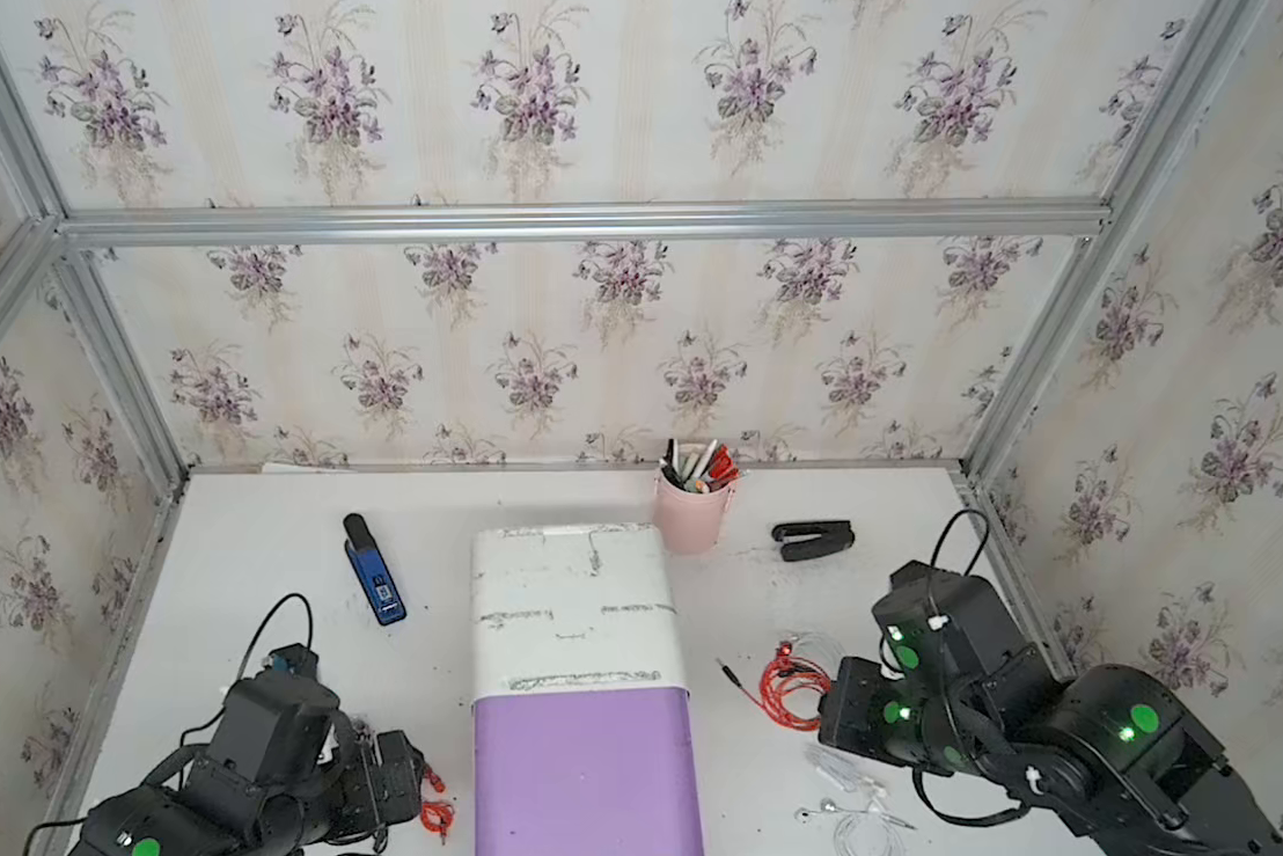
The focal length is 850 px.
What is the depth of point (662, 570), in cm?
84.2
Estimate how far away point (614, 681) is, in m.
0.750
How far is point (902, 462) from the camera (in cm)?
128.0
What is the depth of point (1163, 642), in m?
0.935
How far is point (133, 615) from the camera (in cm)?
112.7
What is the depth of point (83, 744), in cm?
101.0
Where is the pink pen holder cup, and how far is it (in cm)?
(696, 485), 104.3 cm
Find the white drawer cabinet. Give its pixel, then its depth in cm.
(549, 606), 79.7 cm
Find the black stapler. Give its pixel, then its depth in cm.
(827, 535), 113.0 cm
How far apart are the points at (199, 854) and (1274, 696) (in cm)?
93.2
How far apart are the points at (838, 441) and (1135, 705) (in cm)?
85.8
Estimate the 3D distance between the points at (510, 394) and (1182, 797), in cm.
91.4
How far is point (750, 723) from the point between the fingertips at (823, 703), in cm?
6.2
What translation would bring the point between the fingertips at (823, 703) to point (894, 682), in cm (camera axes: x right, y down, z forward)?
1.4, -3.4, -10.8
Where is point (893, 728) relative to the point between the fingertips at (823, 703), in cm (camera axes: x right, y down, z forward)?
0.5, -0.7, -13.0
